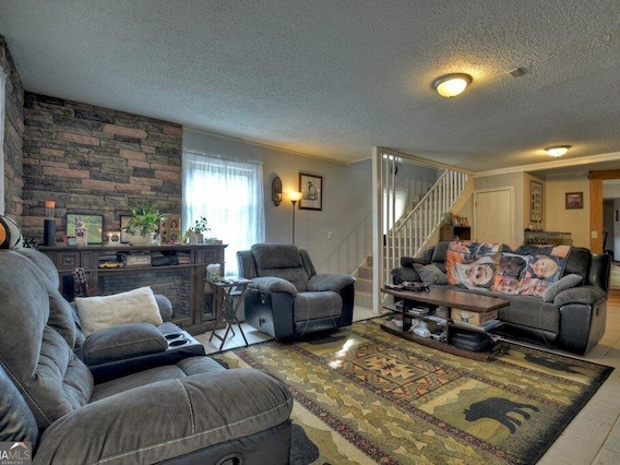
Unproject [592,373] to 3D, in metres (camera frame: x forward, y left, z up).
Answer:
(2.59, -2.27, -1.14)

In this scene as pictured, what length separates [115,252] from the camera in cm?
324

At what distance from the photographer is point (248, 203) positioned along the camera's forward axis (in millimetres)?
4441

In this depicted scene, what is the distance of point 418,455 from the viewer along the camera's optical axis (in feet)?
5.39

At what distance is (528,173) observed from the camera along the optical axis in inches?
232

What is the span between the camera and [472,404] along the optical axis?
2.13 meters

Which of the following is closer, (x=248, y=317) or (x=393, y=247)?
(x=248, y=317)

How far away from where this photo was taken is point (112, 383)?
4.81 feet

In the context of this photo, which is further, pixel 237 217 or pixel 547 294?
pixel 237 217

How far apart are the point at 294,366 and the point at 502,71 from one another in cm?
291

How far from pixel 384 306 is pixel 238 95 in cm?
336

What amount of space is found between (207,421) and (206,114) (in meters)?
3.27

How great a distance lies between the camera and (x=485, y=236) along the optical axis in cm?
632

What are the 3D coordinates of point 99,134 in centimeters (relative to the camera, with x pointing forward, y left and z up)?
(339, 220, 102)

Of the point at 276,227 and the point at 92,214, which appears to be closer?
the point at 92,214

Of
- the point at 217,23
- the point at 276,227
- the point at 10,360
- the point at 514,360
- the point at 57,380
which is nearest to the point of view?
the point at 10,360

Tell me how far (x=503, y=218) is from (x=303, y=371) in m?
5.18

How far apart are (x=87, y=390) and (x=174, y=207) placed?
9.27 ft

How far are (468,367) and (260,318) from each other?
6.77 ft

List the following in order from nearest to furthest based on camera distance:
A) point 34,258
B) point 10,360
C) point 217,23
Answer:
point 10,360
point 34,258
point 217,23

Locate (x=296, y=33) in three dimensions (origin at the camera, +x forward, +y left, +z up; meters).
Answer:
(2.06, 0.09, 1.27)

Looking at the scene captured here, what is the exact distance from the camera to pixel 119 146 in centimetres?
350

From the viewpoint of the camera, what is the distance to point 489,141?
4.35 meters
